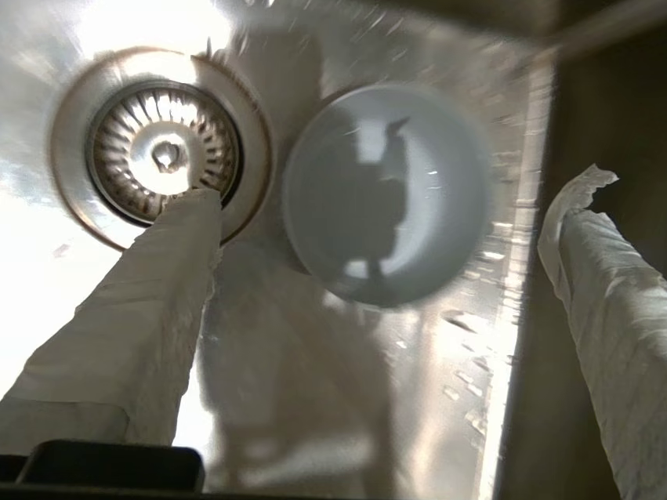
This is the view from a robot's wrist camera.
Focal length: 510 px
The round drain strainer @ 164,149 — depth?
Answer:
about 29.4 centimetres
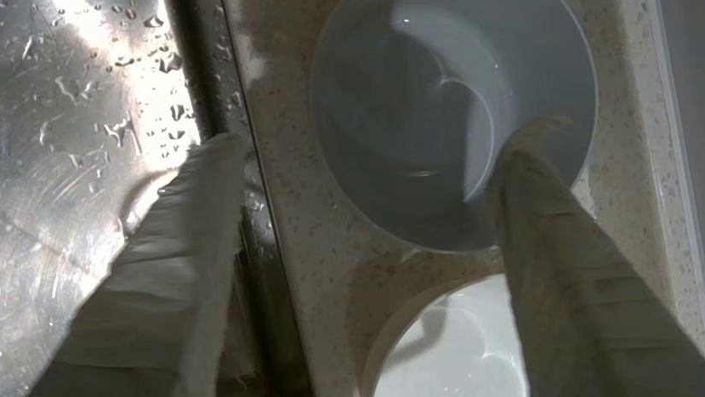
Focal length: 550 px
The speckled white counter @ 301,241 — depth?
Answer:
about 25.4 centimetres
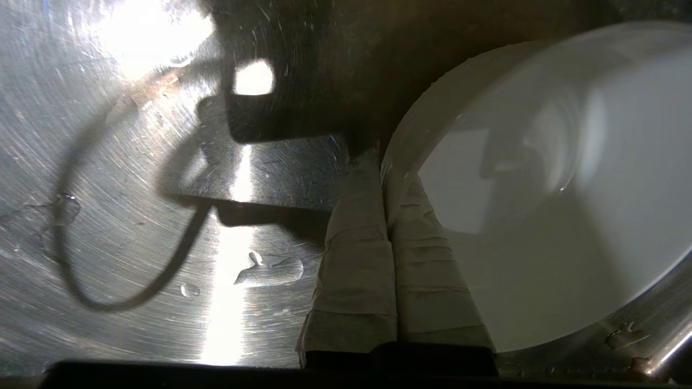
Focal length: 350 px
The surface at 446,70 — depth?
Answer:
about 12.9 centimetres
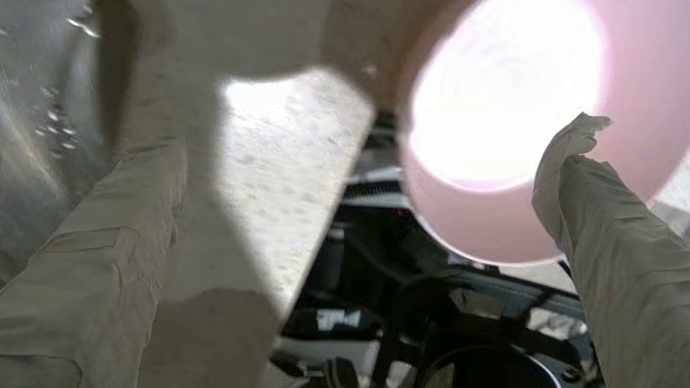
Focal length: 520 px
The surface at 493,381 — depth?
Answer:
about 32.1 centimetres
